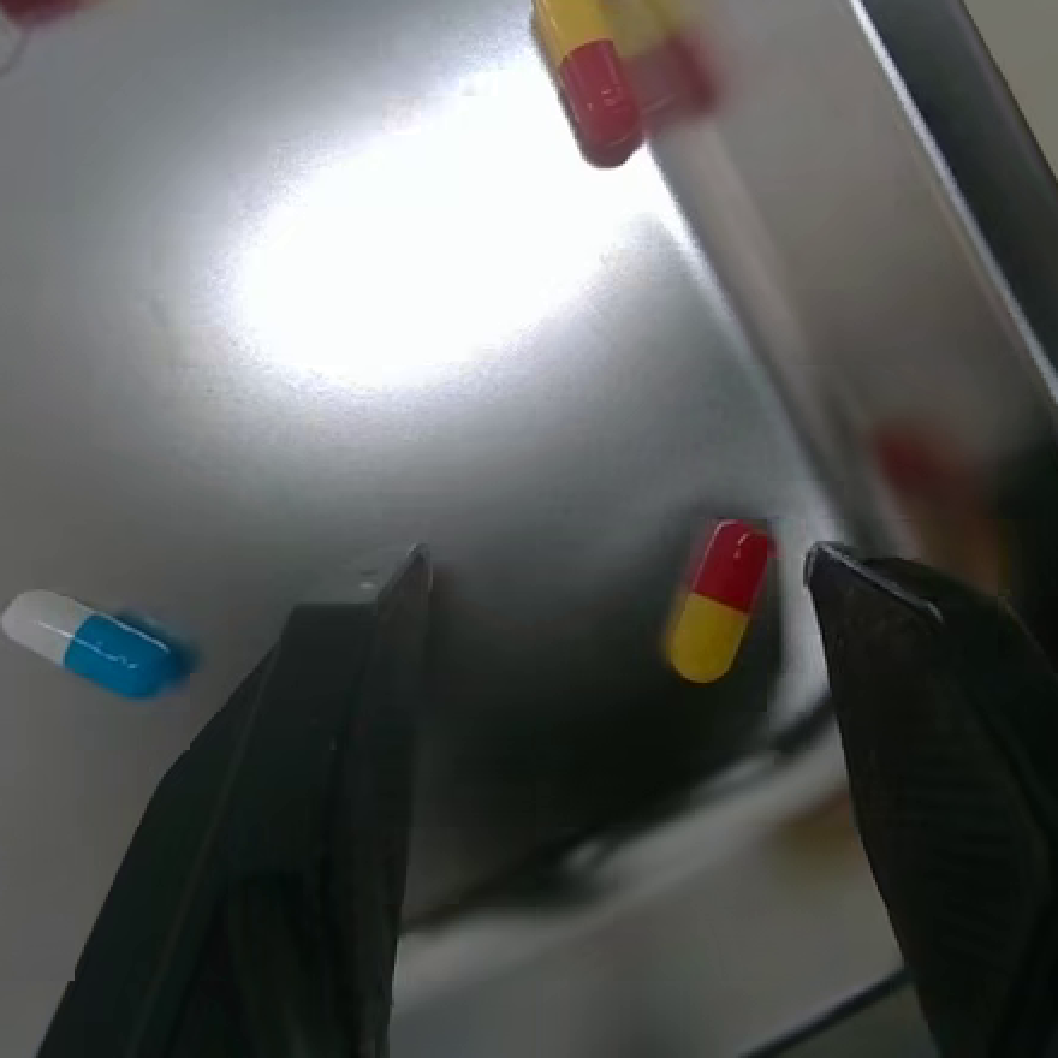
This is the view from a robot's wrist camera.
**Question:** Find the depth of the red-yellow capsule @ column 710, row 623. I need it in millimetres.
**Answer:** The red-yellow capsule @ column 710, row 623 sits about 114 millimetres away.

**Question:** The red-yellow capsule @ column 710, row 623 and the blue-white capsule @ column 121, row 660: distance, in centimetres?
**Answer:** It's about 7.1 centimetres.

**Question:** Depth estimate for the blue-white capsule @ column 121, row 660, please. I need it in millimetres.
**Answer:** The blue-white capsule @ column 121, row 660 sits about 113 millimetres away.

